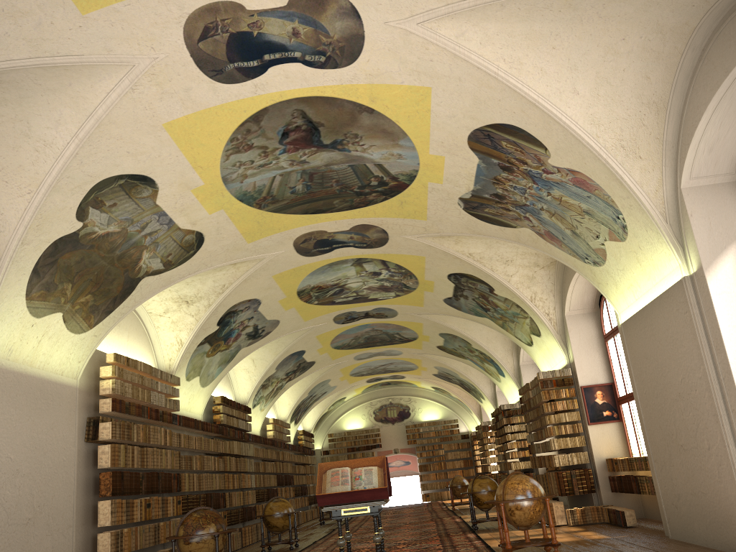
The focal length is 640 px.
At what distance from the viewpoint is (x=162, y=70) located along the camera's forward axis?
889cm

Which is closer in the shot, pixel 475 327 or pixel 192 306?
pixel 192 306

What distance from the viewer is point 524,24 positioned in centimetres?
833

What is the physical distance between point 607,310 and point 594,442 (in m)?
3.36

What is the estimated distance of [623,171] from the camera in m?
9.63

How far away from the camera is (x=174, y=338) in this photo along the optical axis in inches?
688

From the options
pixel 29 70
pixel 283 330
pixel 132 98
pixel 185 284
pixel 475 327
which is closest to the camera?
pixel 29 70

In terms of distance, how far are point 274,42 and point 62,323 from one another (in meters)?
6.86

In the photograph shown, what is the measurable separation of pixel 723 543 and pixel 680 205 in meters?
5.06

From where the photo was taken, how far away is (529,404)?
18.6 m

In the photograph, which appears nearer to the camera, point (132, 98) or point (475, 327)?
point (132, 98)

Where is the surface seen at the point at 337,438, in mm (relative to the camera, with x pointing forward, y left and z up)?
(41031, 1967, -9615)

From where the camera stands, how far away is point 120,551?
12.9m

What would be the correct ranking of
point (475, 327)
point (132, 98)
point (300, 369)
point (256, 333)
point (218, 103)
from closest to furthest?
point (132, 98)
point (218, 103)
point (256, 333)
point (475, 327)
point (300, 369)

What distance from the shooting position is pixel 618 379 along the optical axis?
16132mm

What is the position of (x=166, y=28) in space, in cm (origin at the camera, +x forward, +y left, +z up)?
(821, 260, 335)

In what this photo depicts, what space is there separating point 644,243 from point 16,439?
11001 mm

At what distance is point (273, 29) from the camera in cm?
862

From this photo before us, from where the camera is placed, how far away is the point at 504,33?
334 inches

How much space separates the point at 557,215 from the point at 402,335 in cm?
1574

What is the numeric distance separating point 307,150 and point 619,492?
35.3 feet

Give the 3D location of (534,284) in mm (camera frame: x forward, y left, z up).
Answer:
(16962, -4429, 119)

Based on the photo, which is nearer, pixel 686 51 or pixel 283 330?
pixel 686 51
